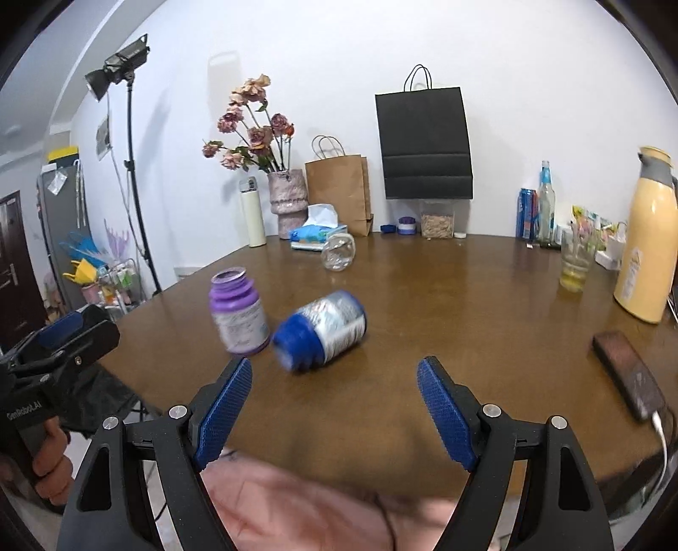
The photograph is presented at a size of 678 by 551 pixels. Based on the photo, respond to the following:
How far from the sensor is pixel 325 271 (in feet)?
1.823

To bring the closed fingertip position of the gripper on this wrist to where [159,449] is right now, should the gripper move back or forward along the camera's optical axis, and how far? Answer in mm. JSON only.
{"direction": "back", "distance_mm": 79}

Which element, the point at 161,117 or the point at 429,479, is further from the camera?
the point at 161,117

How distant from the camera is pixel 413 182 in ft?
2.163

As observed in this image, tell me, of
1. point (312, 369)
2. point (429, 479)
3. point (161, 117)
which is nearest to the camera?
point (429, 479)

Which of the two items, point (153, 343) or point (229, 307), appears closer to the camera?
point (229, 307)

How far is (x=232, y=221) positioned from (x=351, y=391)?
1.035 metres

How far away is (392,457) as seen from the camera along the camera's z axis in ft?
0.557

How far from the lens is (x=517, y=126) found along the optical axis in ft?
1.817

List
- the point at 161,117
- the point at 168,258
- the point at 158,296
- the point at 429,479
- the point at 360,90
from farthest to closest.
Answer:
the point at 168,258
the point at 161,117
the point at 360,90
the point at 158,296
the point at 429,479

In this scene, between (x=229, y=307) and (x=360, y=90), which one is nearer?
(x=229, y=307)

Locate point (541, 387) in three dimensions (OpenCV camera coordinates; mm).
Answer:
(216, 104, 193)

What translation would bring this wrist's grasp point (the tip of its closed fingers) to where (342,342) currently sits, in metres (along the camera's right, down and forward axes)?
(0.007, 0.022, 0.145)

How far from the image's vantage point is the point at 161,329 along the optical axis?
0.387 metres

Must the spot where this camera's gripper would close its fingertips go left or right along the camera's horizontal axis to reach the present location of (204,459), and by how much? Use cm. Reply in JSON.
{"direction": "left", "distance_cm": 4.0}

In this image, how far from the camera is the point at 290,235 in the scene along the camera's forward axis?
0.726 meters

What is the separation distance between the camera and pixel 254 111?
0.814 m

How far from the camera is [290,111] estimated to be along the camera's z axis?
2.577ft

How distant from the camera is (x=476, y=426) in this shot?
0.064 m

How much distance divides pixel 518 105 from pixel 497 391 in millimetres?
857

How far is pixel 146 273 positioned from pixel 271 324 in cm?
168.6

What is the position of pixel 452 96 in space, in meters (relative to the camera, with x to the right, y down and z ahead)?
(0.312, -0.507, 0.503)

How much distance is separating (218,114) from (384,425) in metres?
1.230

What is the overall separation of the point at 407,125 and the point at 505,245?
43.5 centimetres

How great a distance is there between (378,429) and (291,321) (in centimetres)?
13.4

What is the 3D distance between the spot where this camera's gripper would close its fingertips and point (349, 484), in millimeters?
112

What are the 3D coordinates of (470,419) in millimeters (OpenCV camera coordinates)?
(43, 42, 67)
